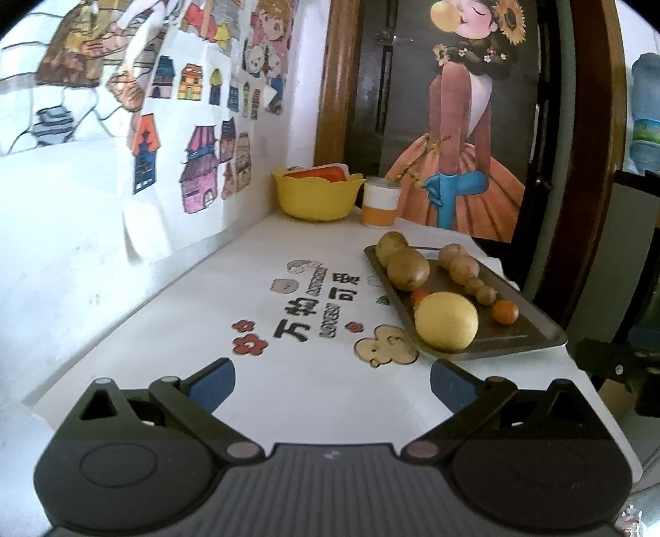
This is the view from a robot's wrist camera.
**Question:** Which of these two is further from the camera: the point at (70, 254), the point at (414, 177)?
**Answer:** The point at (414, 177)

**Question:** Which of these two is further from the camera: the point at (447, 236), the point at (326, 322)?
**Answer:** The point at (447, 236)

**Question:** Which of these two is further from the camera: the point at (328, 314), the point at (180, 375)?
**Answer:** The point at (328, 314)

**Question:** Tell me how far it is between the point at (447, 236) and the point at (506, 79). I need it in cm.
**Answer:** Roughly 76.4 centimetres

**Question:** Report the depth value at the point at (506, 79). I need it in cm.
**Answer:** Roughly 80.8 centimetres

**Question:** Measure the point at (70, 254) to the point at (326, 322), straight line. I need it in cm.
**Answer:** Roughly 25.5 centimetres

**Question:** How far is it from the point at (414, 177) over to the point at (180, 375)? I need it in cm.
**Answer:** Roughly 98.2 centimetres

